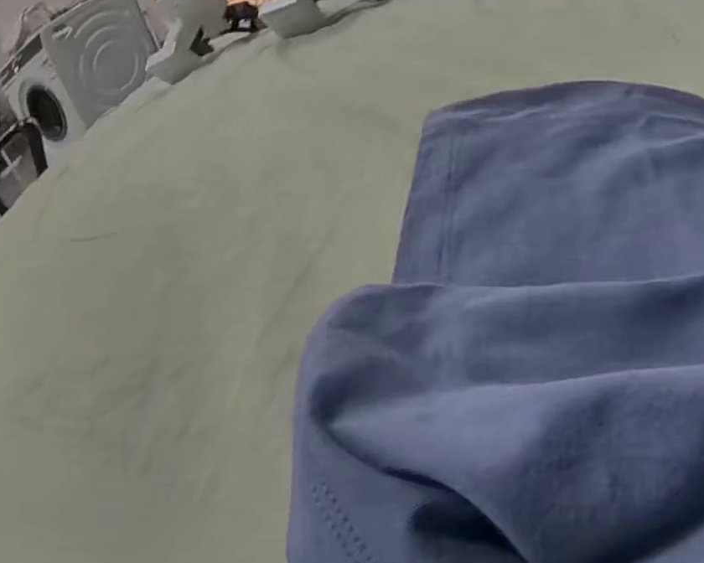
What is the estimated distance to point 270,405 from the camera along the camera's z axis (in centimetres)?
14.1

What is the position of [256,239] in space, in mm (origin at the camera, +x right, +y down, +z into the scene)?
(-43, -19, 215)

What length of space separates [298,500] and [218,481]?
38mm

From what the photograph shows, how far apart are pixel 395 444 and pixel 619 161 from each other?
5.25 inches

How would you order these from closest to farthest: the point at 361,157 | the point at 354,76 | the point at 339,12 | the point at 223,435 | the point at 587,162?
the point at 223,435 → the point at 587,162 → the point at 361,157 → the point at 354,76 → the point at 339,12

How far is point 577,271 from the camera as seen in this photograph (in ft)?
0.420

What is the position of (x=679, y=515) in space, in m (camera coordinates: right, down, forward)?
(0.060, 0.043, 0.066)

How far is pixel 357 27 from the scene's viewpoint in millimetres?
518

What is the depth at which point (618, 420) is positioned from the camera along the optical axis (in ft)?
0.257

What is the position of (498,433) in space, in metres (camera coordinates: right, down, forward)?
(0.028, 0.030, 0.086)

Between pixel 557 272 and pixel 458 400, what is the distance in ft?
0.183

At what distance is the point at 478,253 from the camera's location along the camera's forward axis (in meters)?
0.148

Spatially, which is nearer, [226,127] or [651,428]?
[651,428]

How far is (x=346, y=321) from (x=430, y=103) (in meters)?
0.180

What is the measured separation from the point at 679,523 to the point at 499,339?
61mm

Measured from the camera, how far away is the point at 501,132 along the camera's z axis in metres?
0.195

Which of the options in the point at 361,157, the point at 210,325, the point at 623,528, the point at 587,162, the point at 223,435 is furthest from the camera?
the point at 361,157

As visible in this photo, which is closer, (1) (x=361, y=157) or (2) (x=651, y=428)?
(2) (x=651, y=428)

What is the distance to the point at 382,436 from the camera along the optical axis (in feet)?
0.331

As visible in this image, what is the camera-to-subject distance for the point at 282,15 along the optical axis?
0.609m

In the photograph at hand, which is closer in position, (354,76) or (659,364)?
(659,364)

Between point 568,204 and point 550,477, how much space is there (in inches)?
4.08

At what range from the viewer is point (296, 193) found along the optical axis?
233 mm
